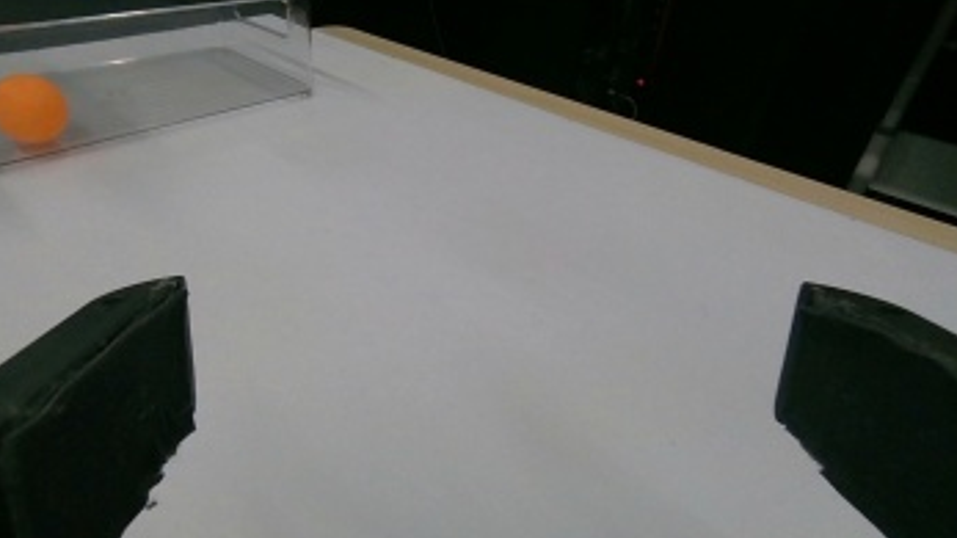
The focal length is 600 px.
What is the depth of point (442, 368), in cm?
23.4
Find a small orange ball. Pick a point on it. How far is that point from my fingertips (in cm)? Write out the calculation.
Where the fingertips would meet: at (471, 285), depth ≈ 11.2 cm
Small orange ball: at (28, 111), depth ≈ 34.2 cm
Forward = object depth − fingertip depth = 34.2 − 11.2 = 23.0 cm
Right of the fingertips ≈ -23.6 cm
Down from the fingertips ≈ -8.6 cm
Straight-line distance = √(forward² + right² + down²) = √(23.0² + (-23.6)² + (-8.6)²) = 34.1 cm
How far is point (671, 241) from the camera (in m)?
0.33
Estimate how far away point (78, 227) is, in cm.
30.1
